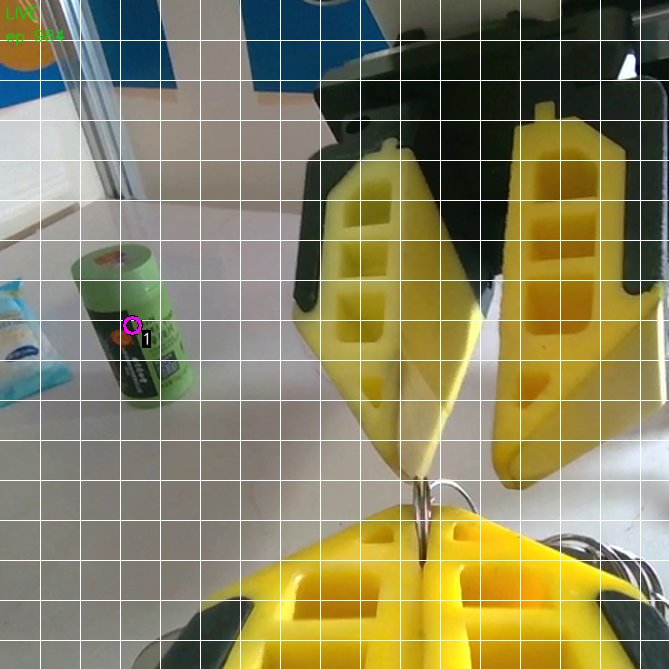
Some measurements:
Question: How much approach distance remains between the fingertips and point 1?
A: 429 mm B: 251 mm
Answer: B

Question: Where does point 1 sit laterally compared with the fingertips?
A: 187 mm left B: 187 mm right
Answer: A

